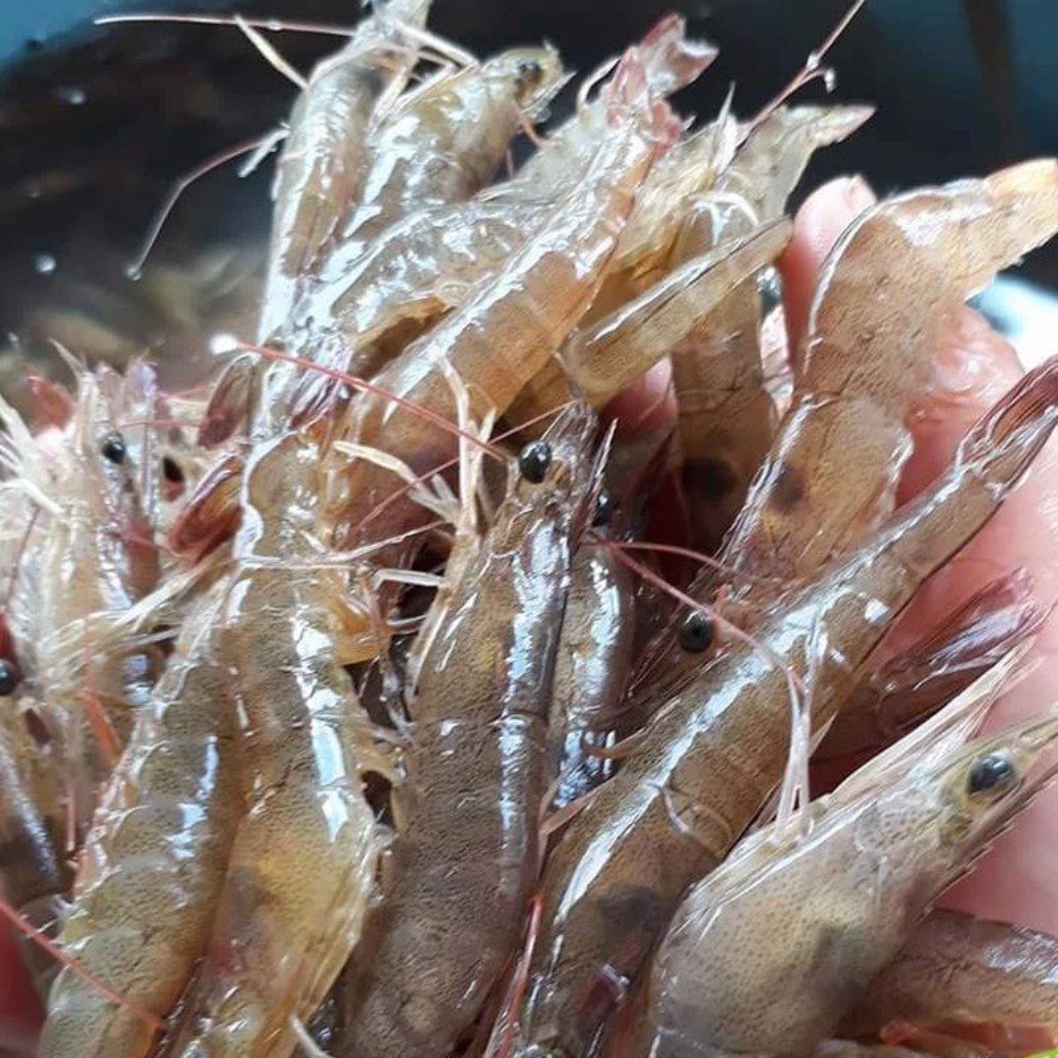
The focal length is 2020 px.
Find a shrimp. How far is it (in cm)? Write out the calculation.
Position in the image: (504, 318)
Edge pixels: (337, 536), (667, 111)
Size in the image = sqrt((667 - 337)^2 + (536 - 111)^2) = 538 px
True size: about 8.0 cm
Depth = focal length * true size / size in the image = 2020 * 8.0 / 538 = 30.0 cm
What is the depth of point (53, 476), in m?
0.34
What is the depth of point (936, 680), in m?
0.29
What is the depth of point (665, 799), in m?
0.27
